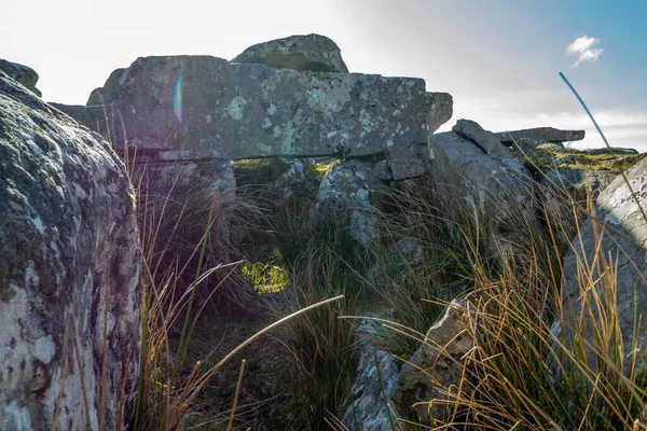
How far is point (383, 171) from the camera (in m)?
5.660
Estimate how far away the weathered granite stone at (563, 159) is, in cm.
374.7
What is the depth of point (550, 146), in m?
4.543
